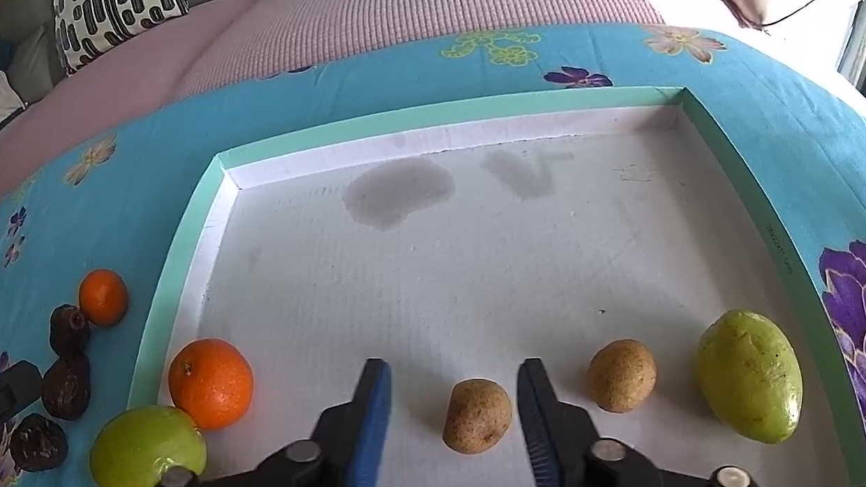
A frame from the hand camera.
Side to side, the width of the small brown fruit at (477, 419) is about 2 centimetres.
In camera coordinates, the small brown fruit at (477, 419) has a depth of 13 centimetres.
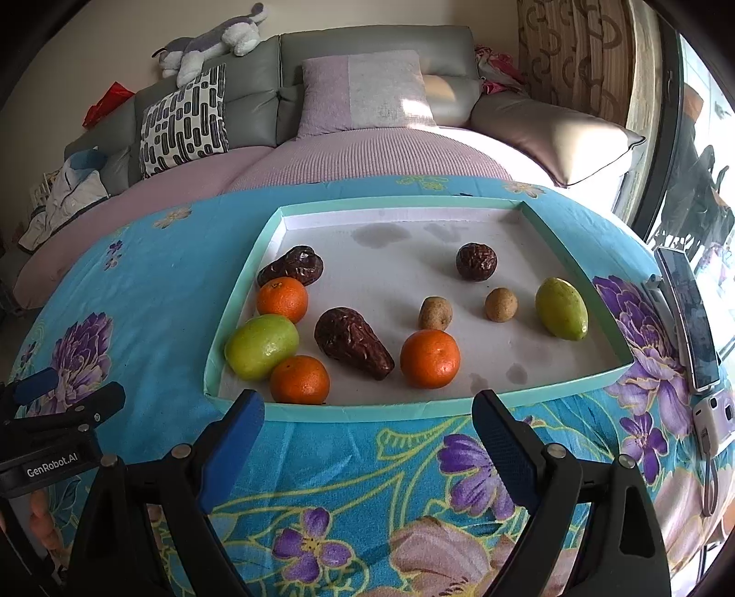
Side to side, the width of the orange at (430, 353) is about 4 centimetres.
In camera coordinates, the dark round fruit at (476, 260) has a depth of 21 centimetres.
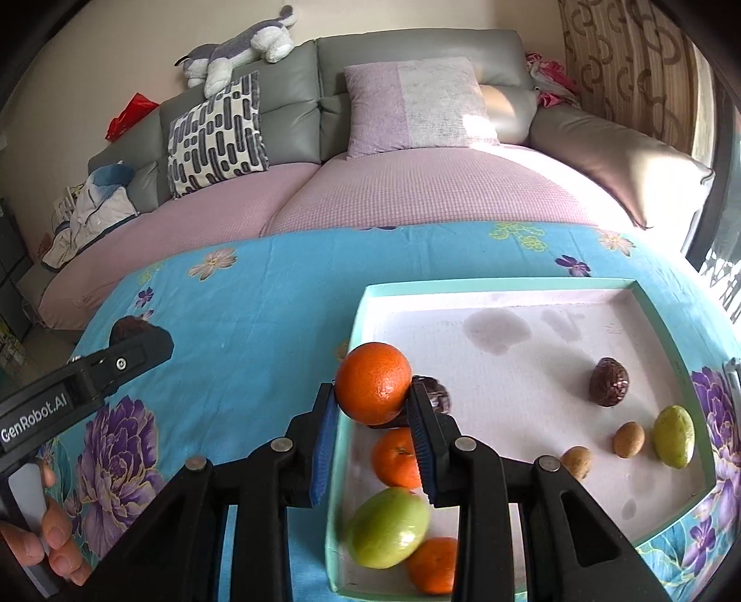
In camera coordinates, the orange at (374, 377) has a depth of 11 centimetres.
